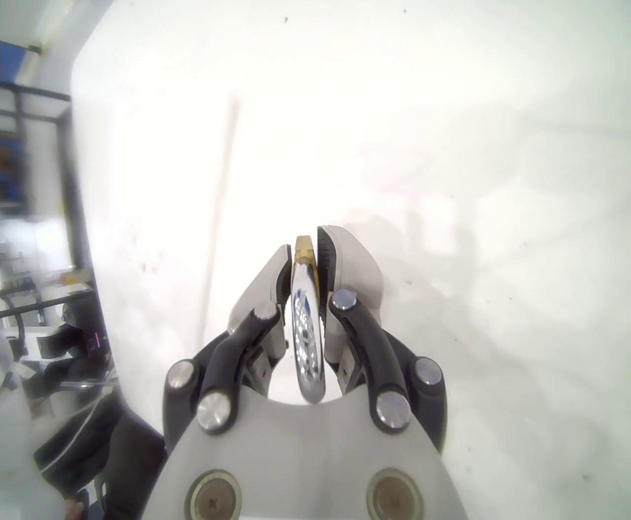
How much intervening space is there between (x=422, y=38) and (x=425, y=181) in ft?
0.224

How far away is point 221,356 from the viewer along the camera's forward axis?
0.068 meters

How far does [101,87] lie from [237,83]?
257mm

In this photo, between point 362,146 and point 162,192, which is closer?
point 362,146

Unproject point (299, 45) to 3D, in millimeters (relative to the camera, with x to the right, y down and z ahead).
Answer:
(-5, -126, 140)

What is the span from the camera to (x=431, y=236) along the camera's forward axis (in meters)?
0.118

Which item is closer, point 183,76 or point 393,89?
point 393,89

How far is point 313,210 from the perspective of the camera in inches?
5.96

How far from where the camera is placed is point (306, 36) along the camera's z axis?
0.137 meters

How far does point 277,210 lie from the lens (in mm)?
167

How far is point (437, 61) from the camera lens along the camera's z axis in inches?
4.12

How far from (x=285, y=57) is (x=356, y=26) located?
0.048m

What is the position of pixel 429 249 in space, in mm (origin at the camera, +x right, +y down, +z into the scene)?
(62, 0, 119)

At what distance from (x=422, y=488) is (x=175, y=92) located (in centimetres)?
28.8

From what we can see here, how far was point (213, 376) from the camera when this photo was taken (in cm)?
6.5

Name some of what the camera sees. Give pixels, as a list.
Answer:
- shiny chrome shackle (306,319)

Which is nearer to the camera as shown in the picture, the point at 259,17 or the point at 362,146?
the point at 362,146

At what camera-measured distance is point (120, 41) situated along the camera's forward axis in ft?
0.813
